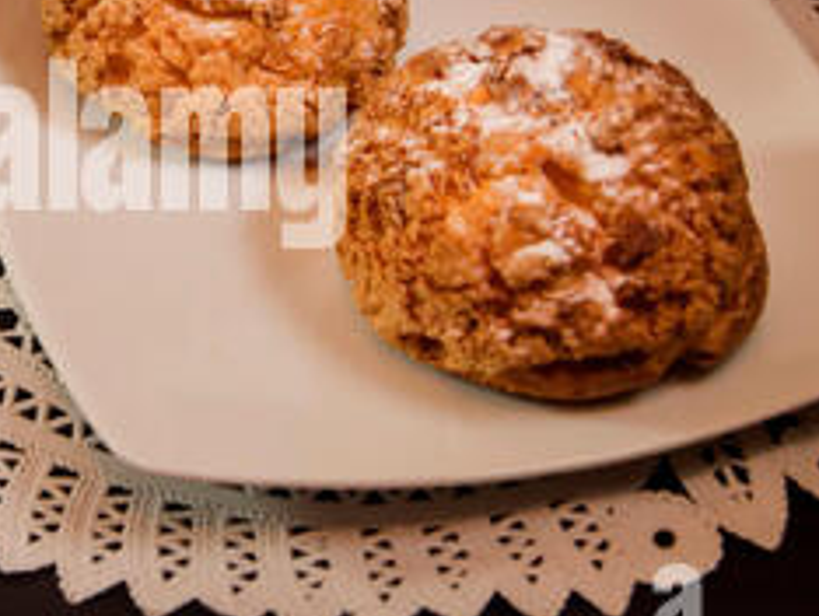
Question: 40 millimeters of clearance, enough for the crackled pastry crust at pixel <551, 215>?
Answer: No.

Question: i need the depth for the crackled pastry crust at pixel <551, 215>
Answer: Approx. 531 millimeters.

